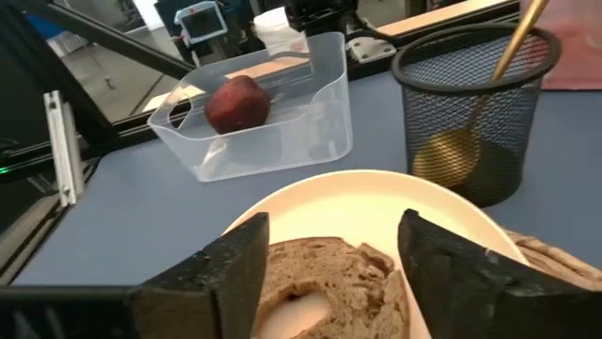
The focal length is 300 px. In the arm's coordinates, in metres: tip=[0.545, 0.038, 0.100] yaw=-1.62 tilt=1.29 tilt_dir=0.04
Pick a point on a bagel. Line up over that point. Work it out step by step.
Bagel: at (328, 282)
Spot straight below the gripper: (362, 311)
Error right in the image ~ -0.015 m
Error up in the image ~ 0.018 m
Image right, in the arm's axes = (cos(yaw), sin(yaw)) = (cos(-1.62), sin(-1.62)) = (-0.049, -0.999)
Image up, in the arm's axes = (-sin(yaw), cos(yaw)) = (0.999, -0.049)
Move = error right * image right + error up * image up = -0.015 * (-0.049, -0.999) + 0.018 * (0.999, -0.049) = (0.019, 0.014) m
Goal = tip + move = (0.545, 0.038) + (0.019, 0.014) = (0.564, 0.052) m
Length of the move = sqrt(0.019**2 + 0.014**2) = 0.024 m
Lined up to begin with (within 0.02 m)? 0.024 >= 0.02, so no
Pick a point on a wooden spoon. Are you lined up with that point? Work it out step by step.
Wooden spoon: at (450, 158)
Spot straight below the gripper: (362, 311)
Error right in the image ~ 0.071 m
Error up in the image ~ 0.083 m
Image right, in the arm's axes = (cos(yaw), sin(yaw)) = (cos(-1.62), sin(-1.62)) = (-0.049, -0.999)
Image up, in the arm's axes = (-sin(yaw), cos(yaw)) = (0.999, -0.049)
Move = error right * image right + error up * image up = 0.071 * (-0.049, -0.999) + 0.083 * (0.999, -0.049) = (0.079, -0.075) m
Goal = tip + move = (0.545, 0.038) + (0.079, -0.075) = (0.624, -0.037) m
Length of the move = sqrt(0.079**2 + (-0.075)**2) = 0.109 m
Lined up (within 0.02 m)? 0.109 >= 0.02, so no
